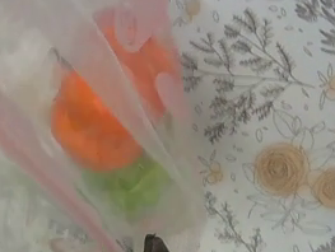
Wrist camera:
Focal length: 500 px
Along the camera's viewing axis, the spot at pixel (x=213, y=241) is 381mm out.
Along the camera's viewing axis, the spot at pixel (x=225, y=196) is 384mm out.
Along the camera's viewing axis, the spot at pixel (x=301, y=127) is 368mm out.
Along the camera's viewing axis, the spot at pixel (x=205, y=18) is 425mm out.
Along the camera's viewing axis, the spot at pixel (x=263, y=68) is 391mm out.
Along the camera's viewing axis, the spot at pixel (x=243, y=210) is 374mm out.
